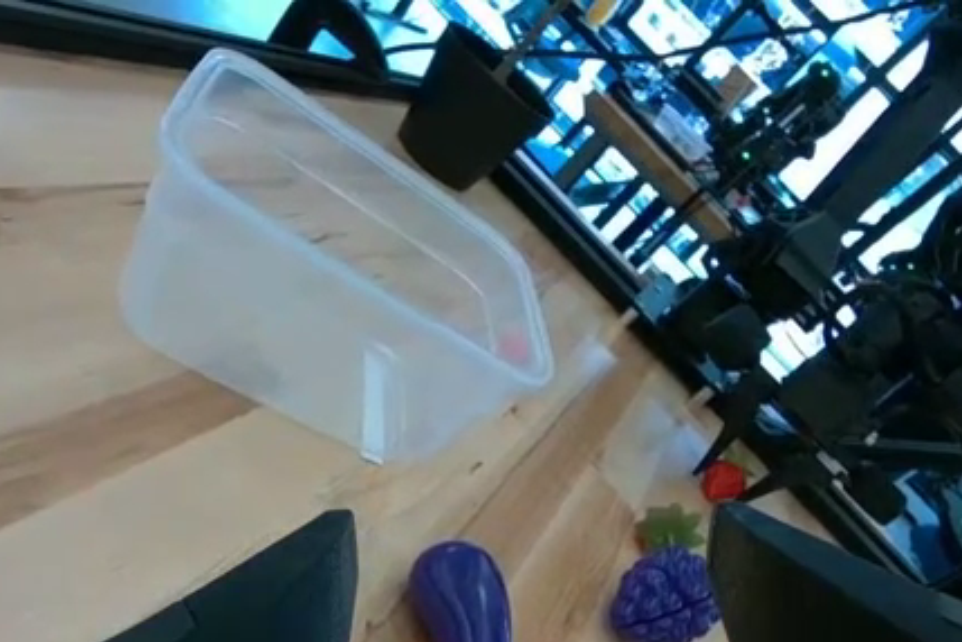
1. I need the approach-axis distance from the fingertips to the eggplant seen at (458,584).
Approx. 14.3 cm.
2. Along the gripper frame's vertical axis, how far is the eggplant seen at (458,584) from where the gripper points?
Down by 10.2 cm.
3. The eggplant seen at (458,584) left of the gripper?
yes
